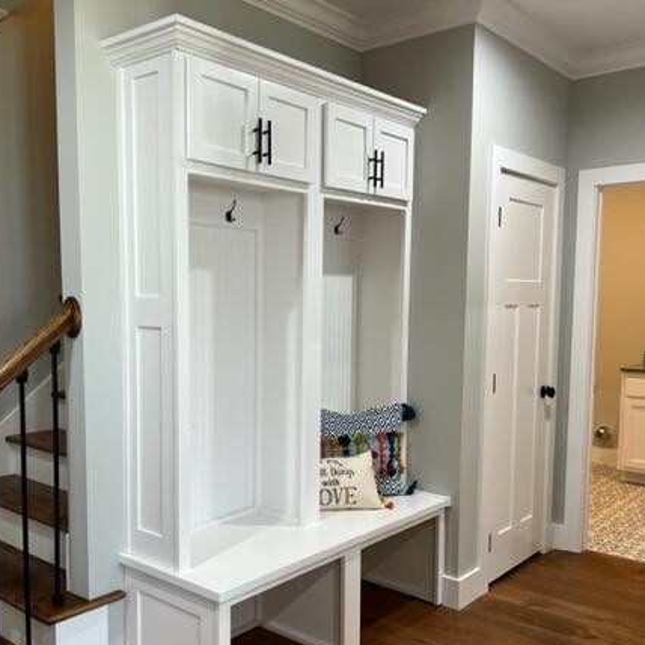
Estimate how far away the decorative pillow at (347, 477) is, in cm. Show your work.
Edge pixels: (319, 499), (382, 500)
Physical size ≈ 27.0 cm
Size in pixels = √((382 − 319)² + (500 − 499)²) = 63 px
Focal length ≈ 720 px
Depth = focal length × physical size ÷ size in pixels = 720 × 27.0 ÷ 63 = 308.6 cm
